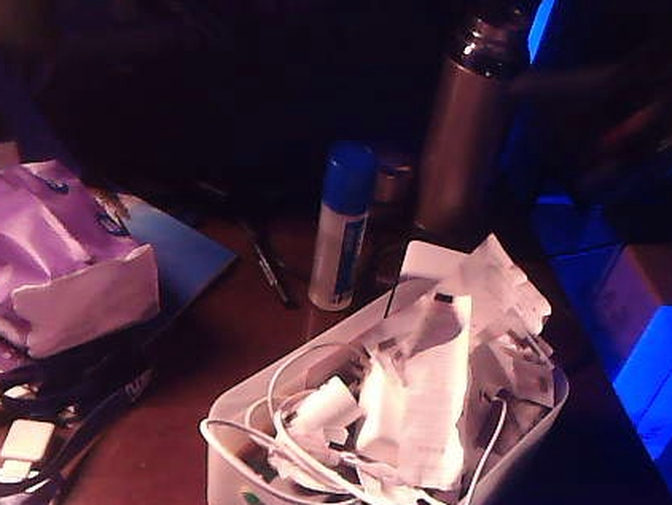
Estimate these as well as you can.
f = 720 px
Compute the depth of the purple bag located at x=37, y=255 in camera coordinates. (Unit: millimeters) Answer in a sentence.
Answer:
In this image, the depth of the purple bag located at x=37, y=255 is roughly 477 millimeters.
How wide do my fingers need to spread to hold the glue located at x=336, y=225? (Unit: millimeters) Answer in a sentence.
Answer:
The width of the glue located at x=336, y=225 is 38 millimeters.
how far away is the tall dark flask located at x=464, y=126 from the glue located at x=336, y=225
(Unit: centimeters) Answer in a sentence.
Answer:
The Euclidean distance from the glue located at x=336, y=225 to the tall dark flask located at x=464, y=126 measures 16.8 centimeters.
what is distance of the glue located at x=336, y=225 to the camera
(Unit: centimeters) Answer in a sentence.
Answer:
The camera sees the glue located at x=336, y=225 at a depth of 55.6 centimeters.
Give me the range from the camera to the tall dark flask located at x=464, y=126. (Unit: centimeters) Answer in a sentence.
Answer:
The range from the camera to the tall dark flask located at x=464, y=126 is 64.1 centimeters.
